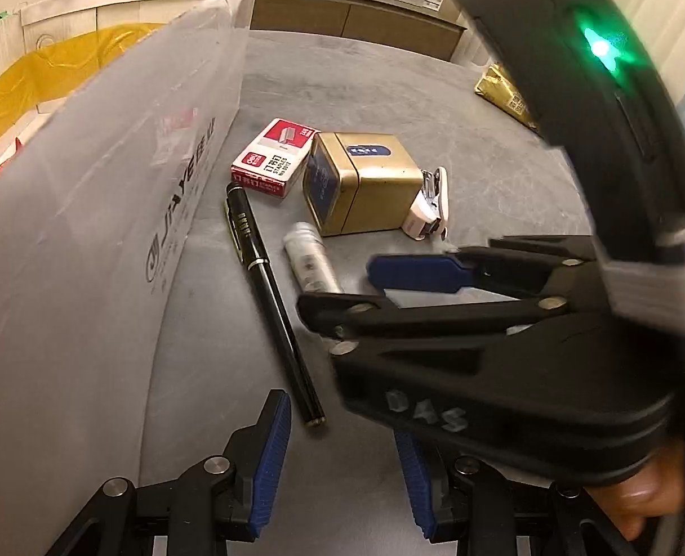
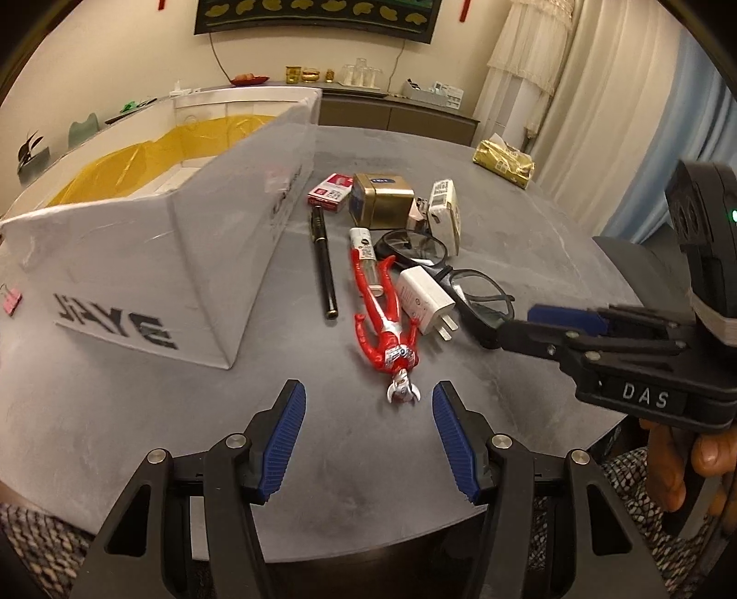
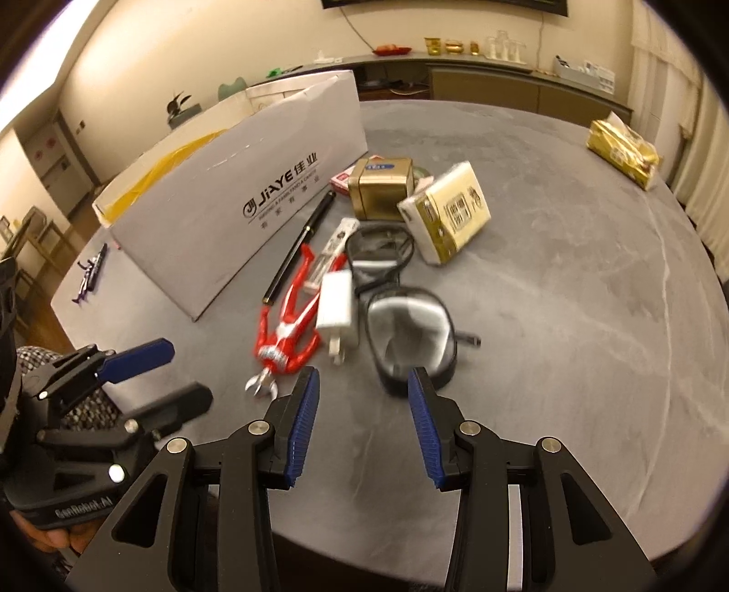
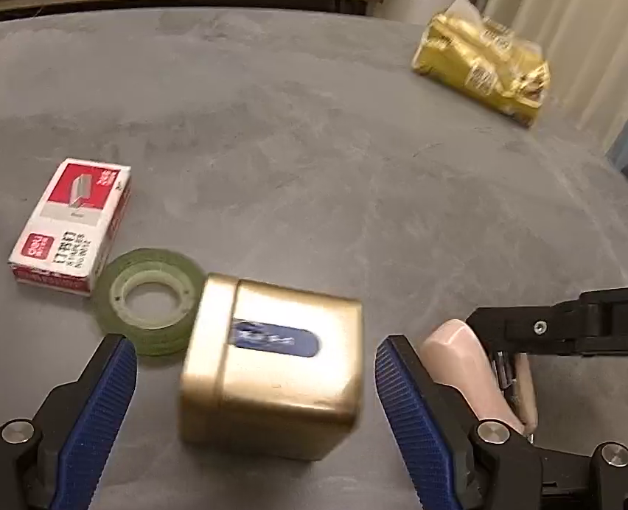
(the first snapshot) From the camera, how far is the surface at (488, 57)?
About 137.1 cm from the camera.
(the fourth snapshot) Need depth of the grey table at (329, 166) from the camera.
The grey table at (329, 166) sits about 27.2 cm away.
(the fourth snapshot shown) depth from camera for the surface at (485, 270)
The surface at (485, 270) sits about 24.6 cm away.
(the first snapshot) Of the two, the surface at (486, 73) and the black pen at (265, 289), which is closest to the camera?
The black pen at (265, 289).
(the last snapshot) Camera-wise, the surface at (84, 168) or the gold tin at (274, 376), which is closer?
It looks like the gold tin at (274, 376) is nearer.
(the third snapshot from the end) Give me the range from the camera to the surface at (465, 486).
Its depth is about 6.8 cm.
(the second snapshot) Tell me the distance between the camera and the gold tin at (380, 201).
I'd say 26.3 cm.
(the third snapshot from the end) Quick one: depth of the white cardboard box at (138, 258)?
I'd estimate 8.9 cm.
